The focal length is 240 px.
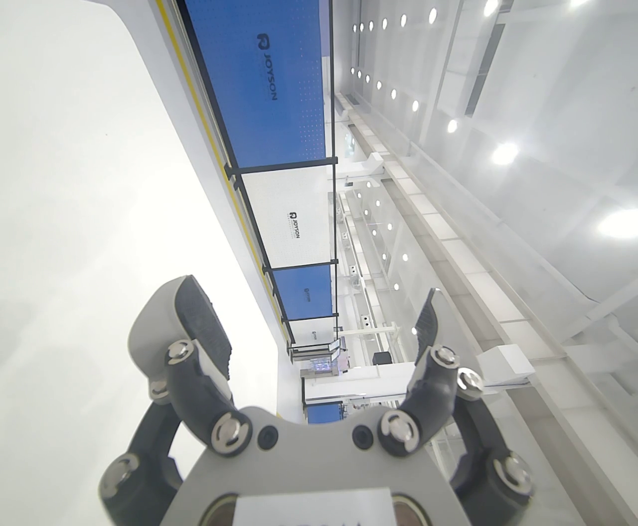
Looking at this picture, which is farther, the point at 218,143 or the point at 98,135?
the point at 218,143

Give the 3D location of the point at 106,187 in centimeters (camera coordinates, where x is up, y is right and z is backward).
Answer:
(9.4, -22.0, -23.5)

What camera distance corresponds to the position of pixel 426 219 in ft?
15.914

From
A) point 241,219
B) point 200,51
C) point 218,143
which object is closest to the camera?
point 200,51

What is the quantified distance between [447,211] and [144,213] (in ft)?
18.248

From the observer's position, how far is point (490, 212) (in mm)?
3836

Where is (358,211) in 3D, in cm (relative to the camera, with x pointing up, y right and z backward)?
(216.9, 150.4, -762.4)

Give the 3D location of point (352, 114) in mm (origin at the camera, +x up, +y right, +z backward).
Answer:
(5402, 1278, -7475)

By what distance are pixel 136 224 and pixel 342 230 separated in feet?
23.785

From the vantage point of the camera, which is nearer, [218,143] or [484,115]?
[218,143]

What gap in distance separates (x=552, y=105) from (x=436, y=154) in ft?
7.264

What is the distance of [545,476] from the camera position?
9.479 feet

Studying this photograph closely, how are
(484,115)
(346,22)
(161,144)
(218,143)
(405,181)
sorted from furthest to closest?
1. (346,22)
2. (405,181)
3. (484,115)
4. (218,143)
5. (161,144)

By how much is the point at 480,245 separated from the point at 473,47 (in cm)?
345.2

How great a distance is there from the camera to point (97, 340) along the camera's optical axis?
8.34 inches

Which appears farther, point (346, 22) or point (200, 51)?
point (346, 22)

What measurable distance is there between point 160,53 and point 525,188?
4503 millimetres

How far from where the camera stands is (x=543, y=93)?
9.419 ft

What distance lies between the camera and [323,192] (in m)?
2.245

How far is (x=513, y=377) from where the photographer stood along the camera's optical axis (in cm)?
289.2

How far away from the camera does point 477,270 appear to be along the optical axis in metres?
4.041

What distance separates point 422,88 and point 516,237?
396.2 centimetres

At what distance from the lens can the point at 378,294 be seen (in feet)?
21.467
